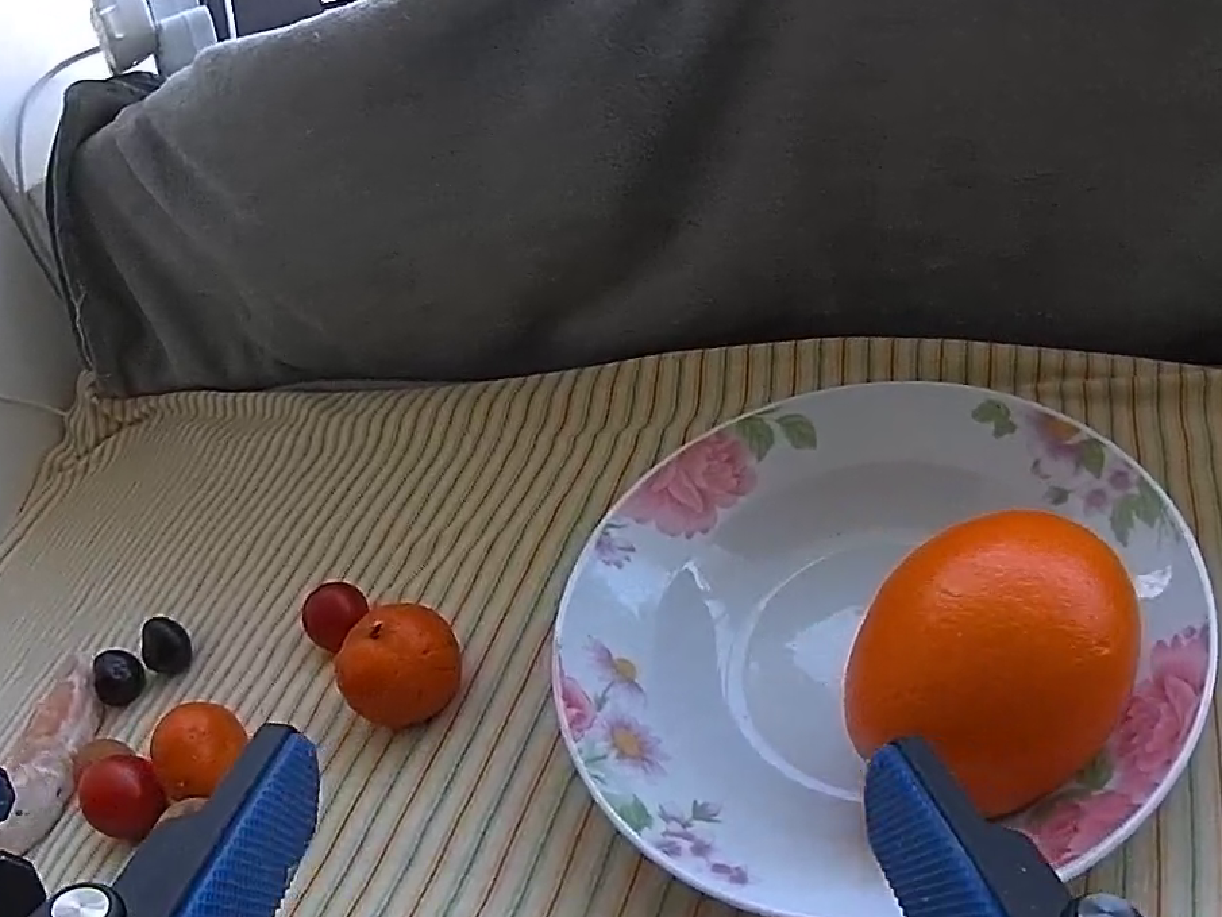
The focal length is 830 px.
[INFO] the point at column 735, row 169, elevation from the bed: 8.8 centimetres.
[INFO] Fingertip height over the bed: 8.4 centimetres.
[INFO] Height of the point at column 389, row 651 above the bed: 2.6 centimetres.
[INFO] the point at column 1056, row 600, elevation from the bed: 6.0 centimetres.
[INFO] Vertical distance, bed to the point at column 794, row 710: 0.0 centimetres.
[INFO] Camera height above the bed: 19.3 centimetres.
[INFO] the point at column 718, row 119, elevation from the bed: 10.9 centimetres.
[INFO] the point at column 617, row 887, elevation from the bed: 0.0 centimetres.
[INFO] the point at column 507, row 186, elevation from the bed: 9.9 centimetres.
